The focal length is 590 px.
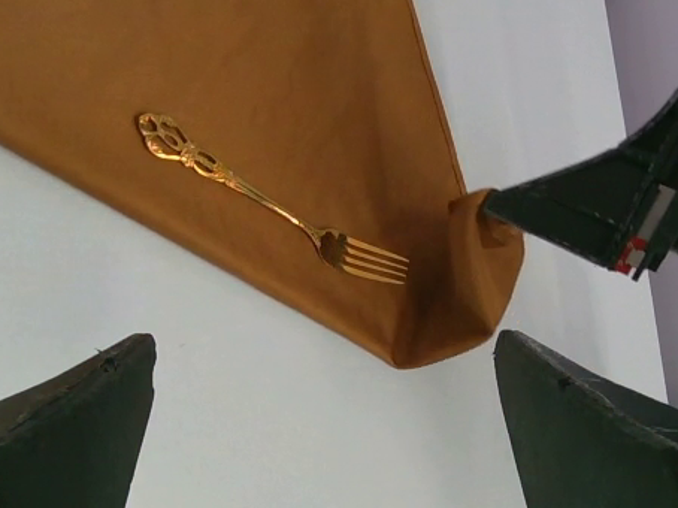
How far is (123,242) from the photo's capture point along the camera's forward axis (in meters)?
0.31

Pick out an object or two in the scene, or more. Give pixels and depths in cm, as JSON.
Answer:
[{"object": "fork", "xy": [275, 205], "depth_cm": 37.8}, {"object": "napkin", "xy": [221, 48], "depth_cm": 37.1}]

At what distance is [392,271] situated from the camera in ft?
1.45

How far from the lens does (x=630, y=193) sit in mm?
326

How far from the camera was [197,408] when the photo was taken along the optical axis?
323mm

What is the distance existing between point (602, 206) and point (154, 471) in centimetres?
28.7

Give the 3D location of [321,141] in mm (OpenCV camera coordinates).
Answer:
(-12, -79, 416)

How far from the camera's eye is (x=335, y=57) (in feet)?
1.44

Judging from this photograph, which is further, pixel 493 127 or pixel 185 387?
pixel 493 127

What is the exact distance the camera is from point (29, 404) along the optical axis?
0.10 metres

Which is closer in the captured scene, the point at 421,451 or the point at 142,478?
the point at 142,478

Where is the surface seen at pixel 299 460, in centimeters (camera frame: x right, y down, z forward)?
(-2.5, 13.0, 36.2)

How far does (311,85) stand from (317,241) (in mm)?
112

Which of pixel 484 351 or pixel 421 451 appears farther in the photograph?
pixel 484 351

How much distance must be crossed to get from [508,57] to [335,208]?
0.32 m

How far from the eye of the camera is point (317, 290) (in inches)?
15.41

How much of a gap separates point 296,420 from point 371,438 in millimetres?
68

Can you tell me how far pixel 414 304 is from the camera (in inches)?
17.65
